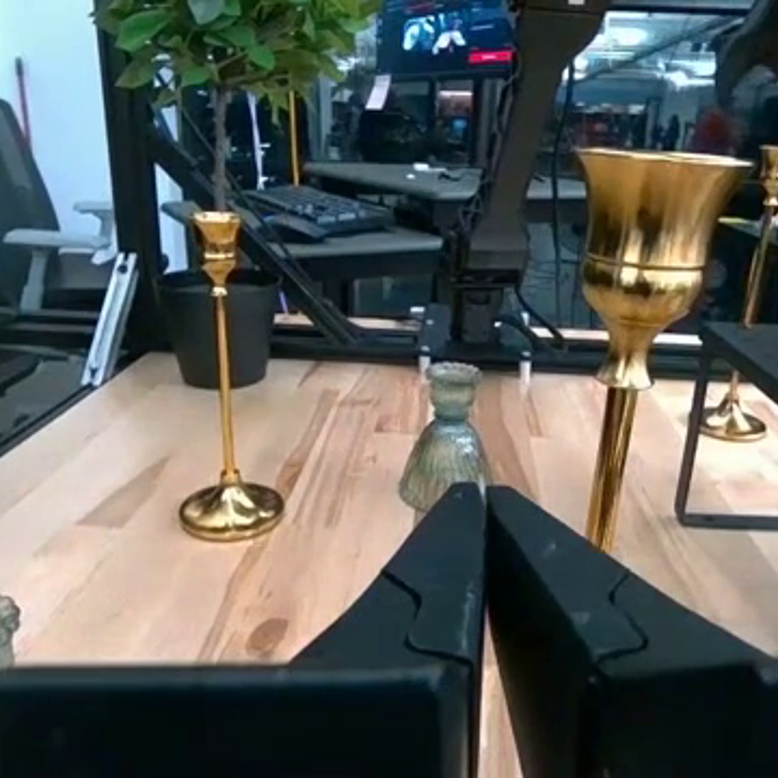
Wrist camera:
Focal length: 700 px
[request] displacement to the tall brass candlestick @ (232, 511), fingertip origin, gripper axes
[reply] Left 0.137m, then down 0.175m, then forward 0.299m
